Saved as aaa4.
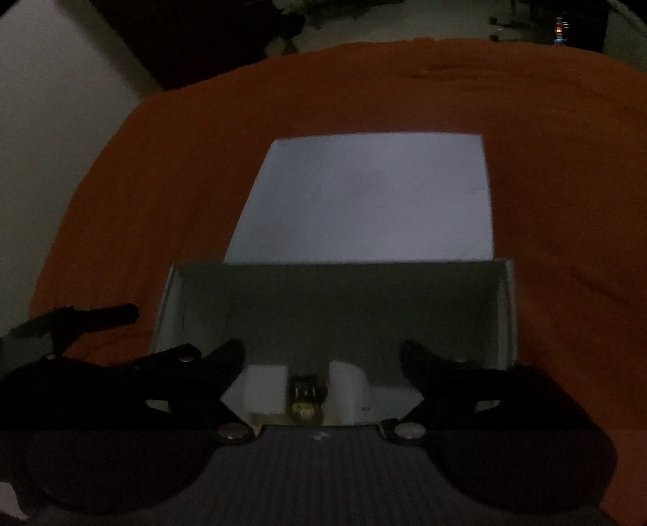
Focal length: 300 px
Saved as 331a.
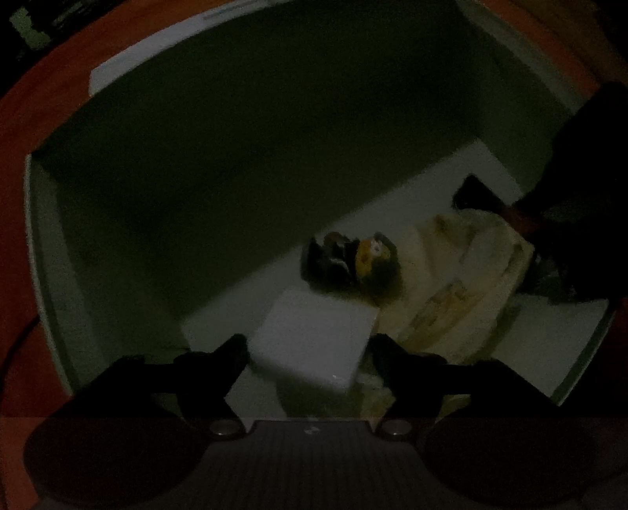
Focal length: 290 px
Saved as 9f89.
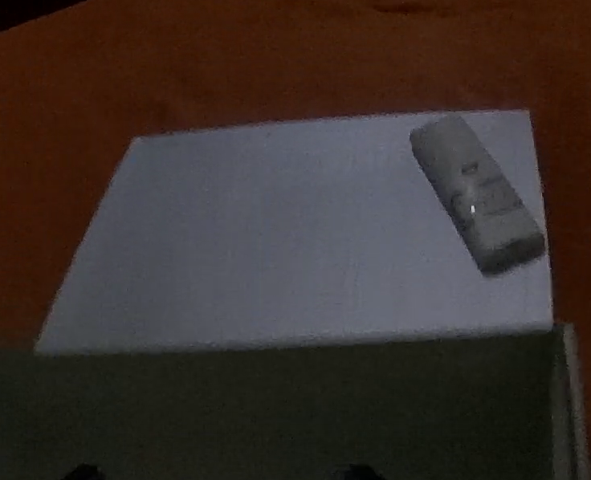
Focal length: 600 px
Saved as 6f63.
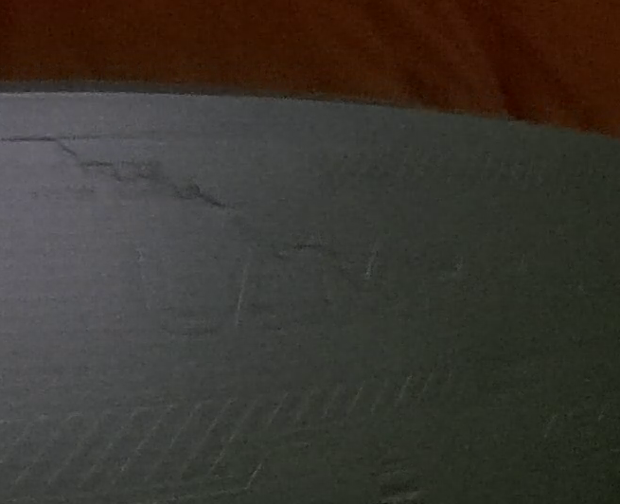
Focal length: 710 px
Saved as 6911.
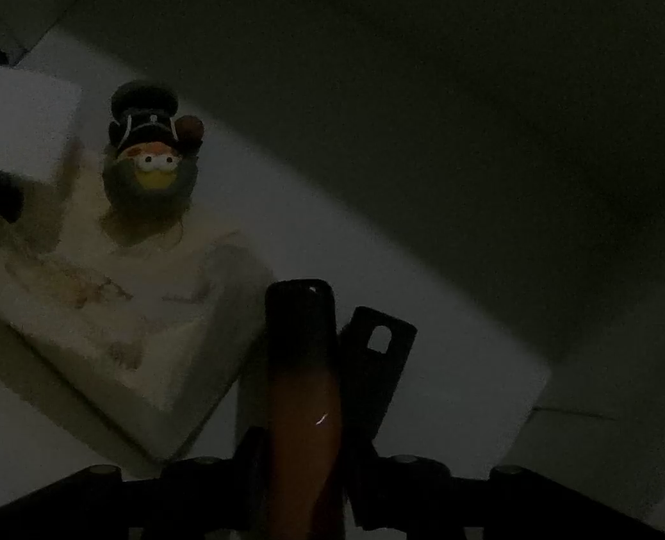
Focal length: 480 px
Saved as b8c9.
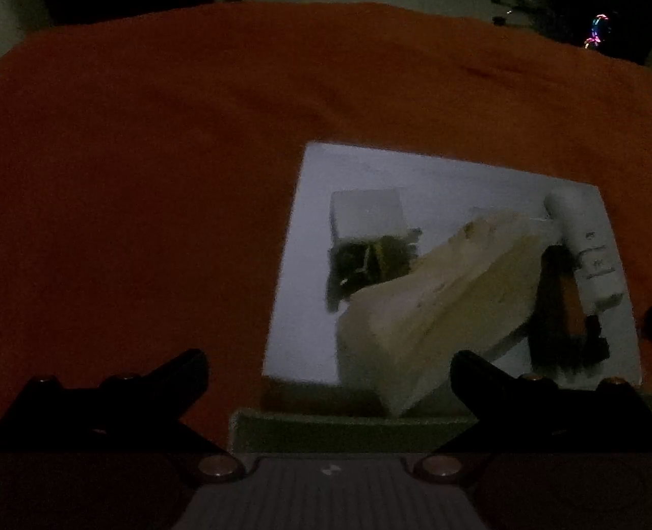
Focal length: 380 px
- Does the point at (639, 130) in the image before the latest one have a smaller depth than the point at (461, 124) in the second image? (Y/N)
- Y.
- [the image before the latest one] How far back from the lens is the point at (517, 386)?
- 0.191 meters.
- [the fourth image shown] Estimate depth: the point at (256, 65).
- 0.384 meters.
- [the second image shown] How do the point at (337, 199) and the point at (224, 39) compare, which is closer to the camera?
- The point at (224, 39).
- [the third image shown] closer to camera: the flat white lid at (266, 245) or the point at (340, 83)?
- The flat white lid at (266, 245).
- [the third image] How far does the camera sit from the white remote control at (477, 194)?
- 0.394 meters.
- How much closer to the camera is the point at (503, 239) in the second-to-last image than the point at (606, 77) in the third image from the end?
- 0.342 meters.
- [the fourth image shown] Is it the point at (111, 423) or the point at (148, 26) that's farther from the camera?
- The point at (148, 26).
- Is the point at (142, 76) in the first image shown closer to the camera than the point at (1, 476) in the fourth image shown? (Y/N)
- N.
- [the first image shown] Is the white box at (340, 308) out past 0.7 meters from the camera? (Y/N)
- N.
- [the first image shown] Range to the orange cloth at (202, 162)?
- 0.586 meters.
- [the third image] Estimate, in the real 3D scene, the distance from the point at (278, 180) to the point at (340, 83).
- 0.193 meters.
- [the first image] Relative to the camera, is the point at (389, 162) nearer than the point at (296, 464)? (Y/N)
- N.
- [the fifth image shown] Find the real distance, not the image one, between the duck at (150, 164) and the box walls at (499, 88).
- 0.155 meters.
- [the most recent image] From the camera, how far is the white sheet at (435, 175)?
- 0.363 meters.
